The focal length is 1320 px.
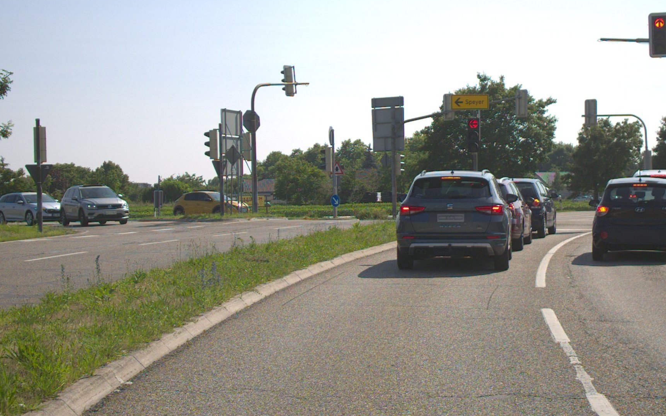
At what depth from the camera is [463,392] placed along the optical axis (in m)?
9.16

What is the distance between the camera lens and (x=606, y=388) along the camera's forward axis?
30.8 ft

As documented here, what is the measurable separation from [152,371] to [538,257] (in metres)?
14.9

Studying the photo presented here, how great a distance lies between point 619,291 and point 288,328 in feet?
19.8

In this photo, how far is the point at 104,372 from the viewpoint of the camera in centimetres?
930

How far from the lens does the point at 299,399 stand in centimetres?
888

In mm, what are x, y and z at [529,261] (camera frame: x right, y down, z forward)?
(3409, 920, 22893)

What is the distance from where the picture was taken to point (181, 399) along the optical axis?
8.83 m

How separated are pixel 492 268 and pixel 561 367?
10.9 meters

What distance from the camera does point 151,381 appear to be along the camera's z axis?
9585 millimetres

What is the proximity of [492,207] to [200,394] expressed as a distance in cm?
1193

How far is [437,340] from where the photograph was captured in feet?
39.3

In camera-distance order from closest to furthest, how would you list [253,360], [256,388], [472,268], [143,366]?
[256,388], [143,366], [253,360], [472,268]

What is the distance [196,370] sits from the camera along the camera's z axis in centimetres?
1021

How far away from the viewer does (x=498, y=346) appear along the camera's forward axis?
1163cm

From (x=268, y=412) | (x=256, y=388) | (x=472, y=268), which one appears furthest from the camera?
(x=472, y=268)

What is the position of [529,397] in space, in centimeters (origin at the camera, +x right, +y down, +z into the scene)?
(133, 128, 899)

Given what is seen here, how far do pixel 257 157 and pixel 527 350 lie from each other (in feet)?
144

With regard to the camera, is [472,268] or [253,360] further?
[472,268]

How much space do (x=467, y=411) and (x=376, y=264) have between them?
13.7m

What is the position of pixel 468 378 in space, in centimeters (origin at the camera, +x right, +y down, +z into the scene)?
(100, 125, 980)

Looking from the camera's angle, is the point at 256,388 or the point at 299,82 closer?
the point at 256,388

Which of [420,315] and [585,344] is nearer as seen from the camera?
[585,344]
